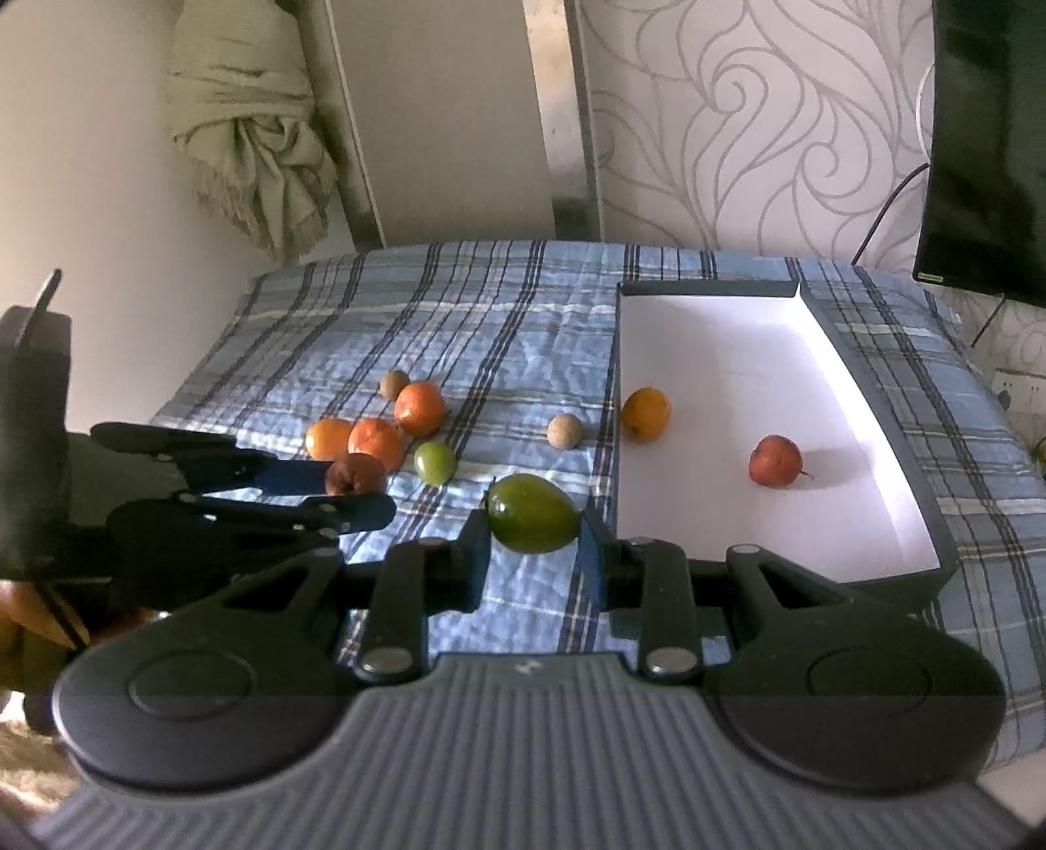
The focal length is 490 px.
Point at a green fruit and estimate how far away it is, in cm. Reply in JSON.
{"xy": [531, 514], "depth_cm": 14.0}
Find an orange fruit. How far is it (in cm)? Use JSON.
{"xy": [648, 408], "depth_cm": 29.8}
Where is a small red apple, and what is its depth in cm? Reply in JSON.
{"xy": [775, 464], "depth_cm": 24.8}
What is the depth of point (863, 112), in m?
0.44
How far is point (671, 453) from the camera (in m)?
0.30
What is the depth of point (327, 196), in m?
0.67
